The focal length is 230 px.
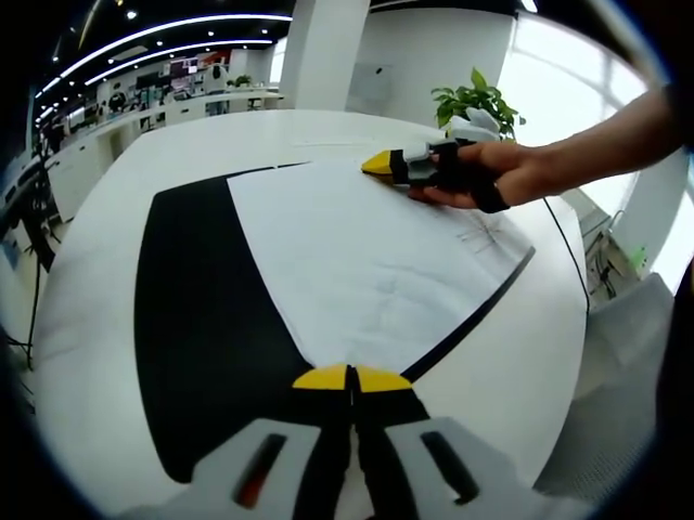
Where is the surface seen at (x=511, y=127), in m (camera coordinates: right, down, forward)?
(0.647, -0.533, 0.628)

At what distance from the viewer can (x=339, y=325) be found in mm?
142

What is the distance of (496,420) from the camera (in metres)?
0.10

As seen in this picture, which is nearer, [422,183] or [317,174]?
[422,183]

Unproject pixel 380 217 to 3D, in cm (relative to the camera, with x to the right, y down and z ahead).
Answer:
(3.2, -4.6, 23.8)

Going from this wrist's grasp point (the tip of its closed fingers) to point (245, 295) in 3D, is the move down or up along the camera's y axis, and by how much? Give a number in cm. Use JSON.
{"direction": "up", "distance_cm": 3.4}

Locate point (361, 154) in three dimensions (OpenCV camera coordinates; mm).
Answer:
(24, -213, 426)

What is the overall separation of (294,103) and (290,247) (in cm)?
279.9

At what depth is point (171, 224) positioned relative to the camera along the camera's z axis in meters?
0.18

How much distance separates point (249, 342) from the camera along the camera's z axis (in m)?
0.12

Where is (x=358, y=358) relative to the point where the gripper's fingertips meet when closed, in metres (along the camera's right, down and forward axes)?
(0.002, 0.000, 0.012)

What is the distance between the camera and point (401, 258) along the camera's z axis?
0.20 metres

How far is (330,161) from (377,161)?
0.316 ft

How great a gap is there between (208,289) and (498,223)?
1.201 feet

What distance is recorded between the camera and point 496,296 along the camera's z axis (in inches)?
7.64

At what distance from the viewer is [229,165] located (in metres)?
0.30

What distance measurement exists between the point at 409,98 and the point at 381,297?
310.4cm

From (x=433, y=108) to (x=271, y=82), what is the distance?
5.21 m

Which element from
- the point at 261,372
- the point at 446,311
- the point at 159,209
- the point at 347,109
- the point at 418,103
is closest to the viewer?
the point at 261,372

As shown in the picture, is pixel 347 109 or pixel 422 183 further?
pixel 347 109

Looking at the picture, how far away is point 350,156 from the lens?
40.2cm

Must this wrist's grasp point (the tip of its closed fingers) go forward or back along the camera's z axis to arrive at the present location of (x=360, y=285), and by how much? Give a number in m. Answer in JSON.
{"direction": "forward", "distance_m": 0.053}

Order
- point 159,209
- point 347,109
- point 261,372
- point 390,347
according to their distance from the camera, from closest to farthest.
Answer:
point 261,372
point 390,347
point 159,209
point 347,109

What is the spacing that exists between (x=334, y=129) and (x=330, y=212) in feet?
1.59

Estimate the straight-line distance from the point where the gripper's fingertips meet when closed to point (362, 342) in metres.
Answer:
0.02

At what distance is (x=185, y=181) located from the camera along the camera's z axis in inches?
9.86

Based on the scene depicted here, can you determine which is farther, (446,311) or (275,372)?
(446,311)
